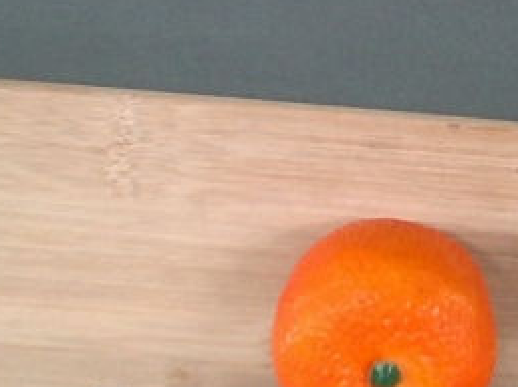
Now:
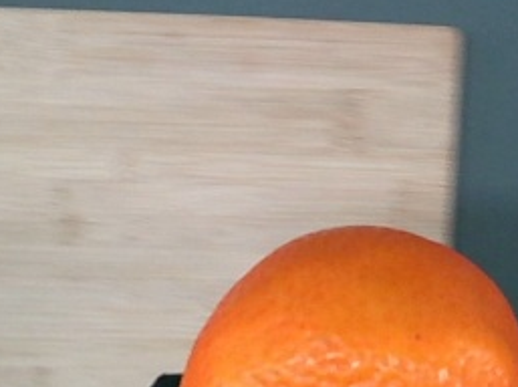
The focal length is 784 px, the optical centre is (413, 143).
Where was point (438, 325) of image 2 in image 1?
moved
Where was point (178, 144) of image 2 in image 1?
hidden
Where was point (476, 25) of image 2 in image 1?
out of view
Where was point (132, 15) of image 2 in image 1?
[317, 111]
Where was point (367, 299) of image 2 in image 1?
moved
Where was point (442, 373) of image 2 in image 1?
moved
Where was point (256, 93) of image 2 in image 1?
[502, 242]
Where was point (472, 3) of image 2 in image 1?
out of view
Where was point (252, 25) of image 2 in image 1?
[505, 135]
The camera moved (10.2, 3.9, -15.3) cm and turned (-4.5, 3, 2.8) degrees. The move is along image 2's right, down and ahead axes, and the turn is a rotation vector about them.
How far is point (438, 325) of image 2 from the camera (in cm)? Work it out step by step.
Same point in image 1: it moved, so can't triangulate
Estimated depth ≈ 13.0 cm
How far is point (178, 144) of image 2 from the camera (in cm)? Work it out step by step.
Same point in image 1: hidden, so can't triangulate
Estimated depth ≈ 42.8 cm
